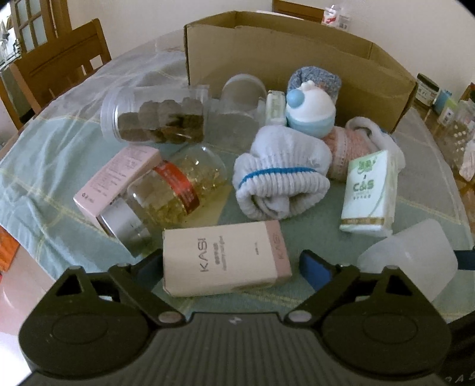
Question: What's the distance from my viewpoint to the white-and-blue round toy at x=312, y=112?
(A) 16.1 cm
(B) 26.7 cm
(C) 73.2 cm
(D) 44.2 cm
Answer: A

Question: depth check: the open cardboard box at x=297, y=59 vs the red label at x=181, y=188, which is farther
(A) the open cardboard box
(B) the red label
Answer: A

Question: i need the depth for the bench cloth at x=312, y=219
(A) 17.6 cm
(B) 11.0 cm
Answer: A

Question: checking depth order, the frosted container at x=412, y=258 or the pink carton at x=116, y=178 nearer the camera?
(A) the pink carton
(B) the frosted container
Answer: B

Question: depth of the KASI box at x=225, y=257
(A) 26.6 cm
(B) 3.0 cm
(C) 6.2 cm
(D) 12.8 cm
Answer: D

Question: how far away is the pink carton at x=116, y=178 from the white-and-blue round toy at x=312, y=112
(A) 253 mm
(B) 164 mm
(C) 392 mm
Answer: B

